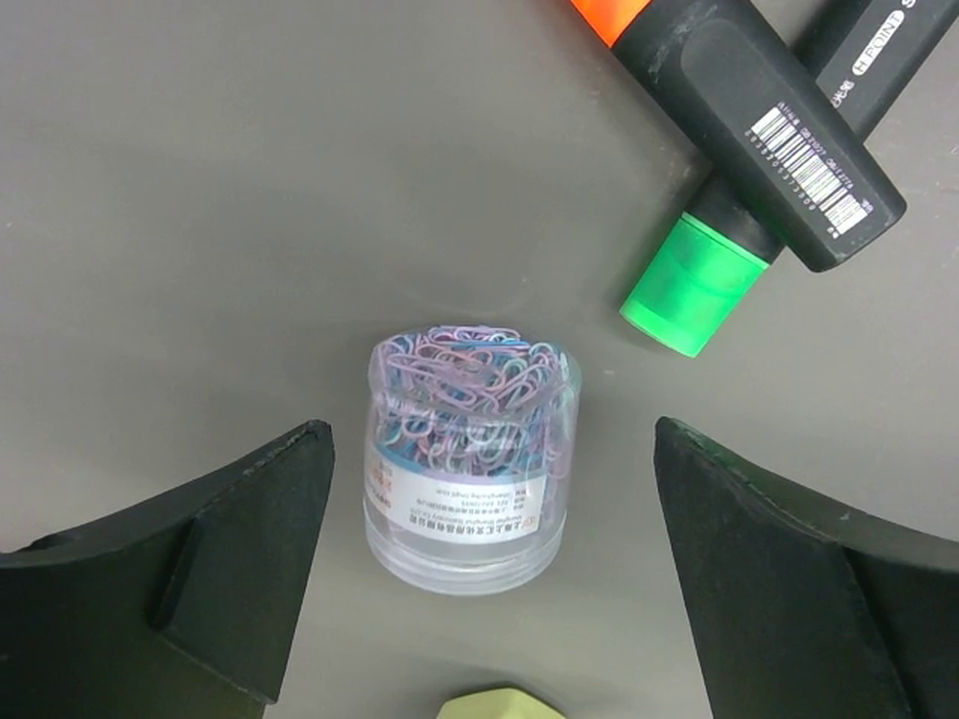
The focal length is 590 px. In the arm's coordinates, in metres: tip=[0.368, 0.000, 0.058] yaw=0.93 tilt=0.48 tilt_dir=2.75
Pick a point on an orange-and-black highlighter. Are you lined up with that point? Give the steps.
Orange-and-black highlighter: at (734, 90)
Going straight down, the gripper lands at: (490, 435)
Gap right in the image: about 0.052 m
Gap up in the image: about 0.080 m
Image right, in the arm's axes = (cos(yaw), sin(yaw)) = (cos(0.93), sin(0.93)) = (0.598, 0.802)
Image up, in the arm's axes = (-sin(yaw), cos(yaw)) = (-0.802, 0.598)
Move = gap right * image right + gap up * image up = 0.052 * (0.598, 0.802) + 0.080 * (-0.802, 0.598) = (-0.033, 0.090) m
Target = tip + move = (0.368, 0.000) + (-0.033, 0.090) = (0.335, 0.090) m
Distance to move = sqrt((-0.033)^2 + 0.090^2) = 0.096 m
Lined up (within 0.02 m)? 0.096 >= 0.02, so no
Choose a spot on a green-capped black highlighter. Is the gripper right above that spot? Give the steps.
Green-capped black highlighter: at (705, 270)
Going straight down, the gripper lands at: (490, 435)
Gap right in the image: about 0.052 m
Gap up in the image: about 0.037 m
Image right, in the arm's axes = (cos(yaw), sin(yaw)) = (cos(0.93), sin(0.93)) = (0.598, 0.802)
Image up, in the arm's axes = (-sin(yaw), cos(yaw)) = (-0.802, 0.598)
Move = gap right * image right + gap up * image up = 0.052 * (0.598, 0.802) + 0.037 * (-0.802, 0.598) = (0.001, 0.064) m
Target = tip + move = (0.368, 0.000) + (0.001, 0.064) = (0.369, 0.064) m
Distance to move = sqrt(0.001^2 + 0.064^2) = 0.064 m
Lined up (within 0.02 m)? 0.064 >= 0.02, so no
